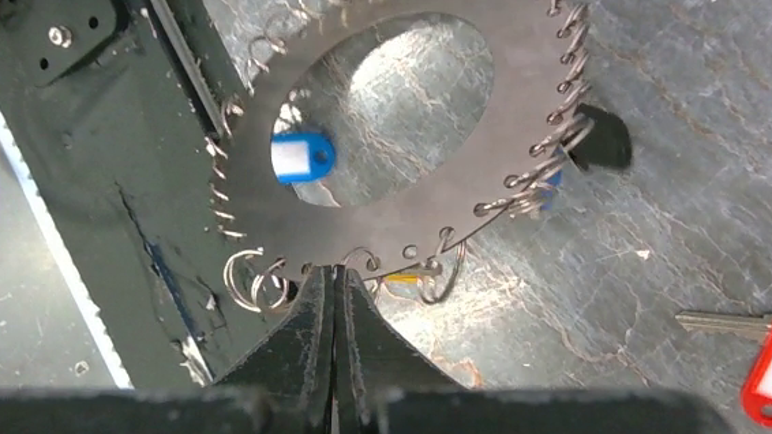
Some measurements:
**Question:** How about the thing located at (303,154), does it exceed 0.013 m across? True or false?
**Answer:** True.

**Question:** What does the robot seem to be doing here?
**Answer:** It seems to be handling a flat metal plate with rings threaded through holes along its edge, with plastic tags nearby.

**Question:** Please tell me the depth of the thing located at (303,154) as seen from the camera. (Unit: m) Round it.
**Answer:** 0.26

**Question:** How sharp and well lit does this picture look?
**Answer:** Fairly bright but soft, with some glare

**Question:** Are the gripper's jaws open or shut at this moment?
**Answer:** The gripper looks closed, with its dark tips together at the plate's edge.

